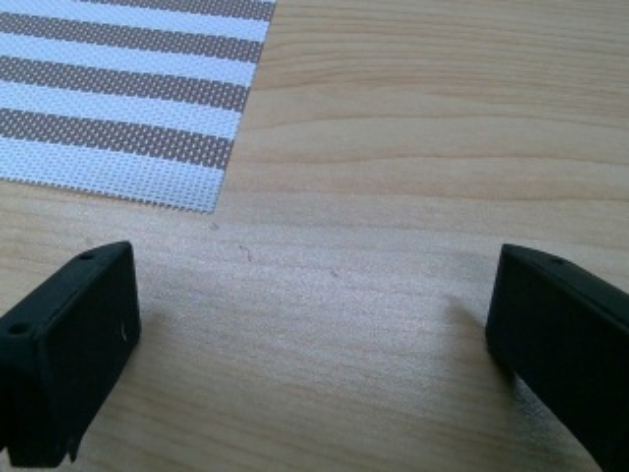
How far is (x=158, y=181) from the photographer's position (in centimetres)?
11.7

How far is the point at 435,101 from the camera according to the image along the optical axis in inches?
5.54

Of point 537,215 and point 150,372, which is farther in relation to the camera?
point 537,215

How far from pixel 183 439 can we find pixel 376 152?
0.09 metres

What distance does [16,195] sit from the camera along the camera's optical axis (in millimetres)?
112

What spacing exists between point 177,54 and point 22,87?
52 mm

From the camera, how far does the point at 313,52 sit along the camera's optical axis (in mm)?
148

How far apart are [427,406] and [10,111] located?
0.15 metres

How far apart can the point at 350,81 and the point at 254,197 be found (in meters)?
0.06

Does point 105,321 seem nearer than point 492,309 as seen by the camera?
Yes

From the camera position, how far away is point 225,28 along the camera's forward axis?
0.15m

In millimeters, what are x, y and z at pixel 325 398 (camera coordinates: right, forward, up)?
(2, 94, -36)

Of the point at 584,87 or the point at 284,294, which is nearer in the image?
the point at 284,294

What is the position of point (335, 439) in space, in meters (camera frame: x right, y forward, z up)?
(0.004, 0.091, -0.043)

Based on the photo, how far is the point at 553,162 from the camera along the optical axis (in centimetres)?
13.2

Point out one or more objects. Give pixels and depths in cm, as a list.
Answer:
- striped placemat (56, 89): 13.1 cm

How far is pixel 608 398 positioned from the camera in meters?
0.07

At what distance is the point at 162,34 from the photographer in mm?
147
